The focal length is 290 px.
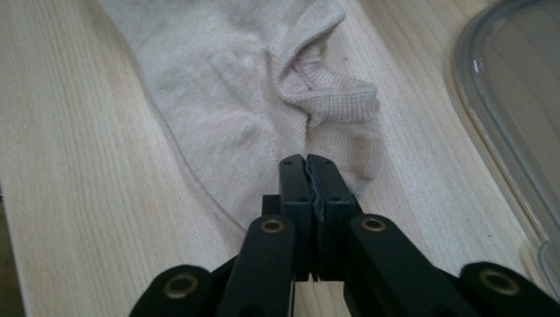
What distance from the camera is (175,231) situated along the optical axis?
0.12 meters

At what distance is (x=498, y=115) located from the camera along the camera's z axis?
12.3 centimetres

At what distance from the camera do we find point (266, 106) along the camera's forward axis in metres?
0.11

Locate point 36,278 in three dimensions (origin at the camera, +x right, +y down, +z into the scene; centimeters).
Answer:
(-9.8, 4.8, 11.5)

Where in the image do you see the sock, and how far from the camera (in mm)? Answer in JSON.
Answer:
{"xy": [226, 99], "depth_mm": 118}

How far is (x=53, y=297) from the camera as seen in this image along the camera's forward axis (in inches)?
4.48

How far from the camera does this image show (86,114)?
0.13 m

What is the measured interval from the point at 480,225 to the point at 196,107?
0.13m

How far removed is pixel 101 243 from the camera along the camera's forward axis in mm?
117

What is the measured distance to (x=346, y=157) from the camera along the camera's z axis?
106mm

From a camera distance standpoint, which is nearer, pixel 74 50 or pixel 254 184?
pixel 254 184

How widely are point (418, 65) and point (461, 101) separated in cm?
2.4

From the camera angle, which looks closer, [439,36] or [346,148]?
[346,148]

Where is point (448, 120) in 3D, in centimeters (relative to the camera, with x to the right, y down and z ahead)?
(7.3, -1.6, 12.4)

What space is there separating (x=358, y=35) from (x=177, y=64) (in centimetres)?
8.4

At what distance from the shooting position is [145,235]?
0.12m

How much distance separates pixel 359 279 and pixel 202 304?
0.114 ft

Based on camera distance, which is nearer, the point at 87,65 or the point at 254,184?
the point at 254,184
